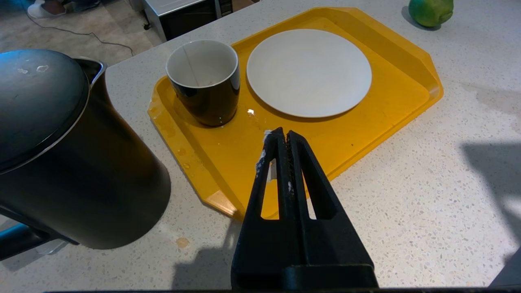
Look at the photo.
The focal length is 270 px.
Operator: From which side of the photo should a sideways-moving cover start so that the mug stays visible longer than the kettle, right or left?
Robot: Left
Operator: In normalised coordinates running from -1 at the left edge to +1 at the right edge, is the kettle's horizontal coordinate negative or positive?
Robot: Negative
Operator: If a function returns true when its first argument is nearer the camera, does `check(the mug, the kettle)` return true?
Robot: No
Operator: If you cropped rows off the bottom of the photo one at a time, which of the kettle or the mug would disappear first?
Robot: The kettle
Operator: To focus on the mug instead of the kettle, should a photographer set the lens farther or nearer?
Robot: Farther
